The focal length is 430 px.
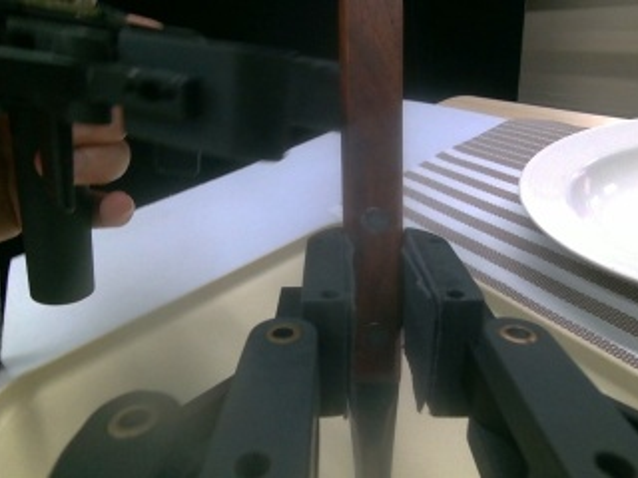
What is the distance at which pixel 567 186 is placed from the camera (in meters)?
0.279

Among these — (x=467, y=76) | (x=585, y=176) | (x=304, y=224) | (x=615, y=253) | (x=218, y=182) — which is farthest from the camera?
(x=467, y=76)

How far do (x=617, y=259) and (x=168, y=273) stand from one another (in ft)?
0.986

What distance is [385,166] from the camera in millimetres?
88

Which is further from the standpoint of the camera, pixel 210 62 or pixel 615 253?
pixel 615 253

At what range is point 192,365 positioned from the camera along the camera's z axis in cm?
25.0

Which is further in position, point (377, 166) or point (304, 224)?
point (304, 224)

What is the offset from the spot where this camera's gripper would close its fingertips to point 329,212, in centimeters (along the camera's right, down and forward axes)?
(-0.3, -3.0, 26.1)

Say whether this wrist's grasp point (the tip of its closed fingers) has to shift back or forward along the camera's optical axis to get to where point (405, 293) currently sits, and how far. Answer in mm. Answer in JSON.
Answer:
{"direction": "back", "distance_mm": 26}

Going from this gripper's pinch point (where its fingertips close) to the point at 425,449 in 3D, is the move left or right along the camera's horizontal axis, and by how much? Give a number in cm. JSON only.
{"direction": "right", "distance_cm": 3.2}

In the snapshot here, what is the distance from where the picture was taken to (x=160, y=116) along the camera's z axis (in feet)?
0.301

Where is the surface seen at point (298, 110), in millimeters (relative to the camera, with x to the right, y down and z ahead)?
(-7, -45, 151)

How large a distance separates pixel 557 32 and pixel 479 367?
5.132 feet

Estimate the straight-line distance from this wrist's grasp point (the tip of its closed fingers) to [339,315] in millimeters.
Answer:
43

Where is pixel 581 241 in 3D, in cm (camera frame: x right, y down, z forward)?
(13.8, 0.2, 22.1)

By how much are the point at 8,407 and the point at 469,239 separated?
0.295 m

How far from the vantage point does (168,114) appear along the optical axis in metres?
0.090

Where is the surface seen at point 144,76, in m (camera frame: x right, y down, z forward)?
(-0.036, -0.033, 0.090)

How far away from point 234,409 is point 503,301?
0.202m

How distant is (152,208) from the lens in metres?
0.469

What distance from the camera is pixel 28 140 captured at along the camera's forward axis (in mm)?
170

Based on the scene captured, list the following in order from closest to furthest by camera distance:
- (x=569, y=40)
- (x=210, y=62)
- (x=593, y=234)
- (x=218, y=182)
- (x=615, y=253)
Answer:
(x=210, y=62) < (x=615, y=253) < (x=593, y=234) < (x=218, y=182) < (x=569, y=40)

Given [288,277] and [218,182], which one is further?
[218,182]

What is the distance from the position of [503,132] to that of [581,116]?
0.318 ft

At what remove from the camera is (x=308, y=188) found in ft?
1.391

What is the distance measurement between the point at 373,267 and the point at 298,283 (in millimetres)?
207

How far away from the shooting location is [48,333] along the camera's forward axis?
1.035 feet
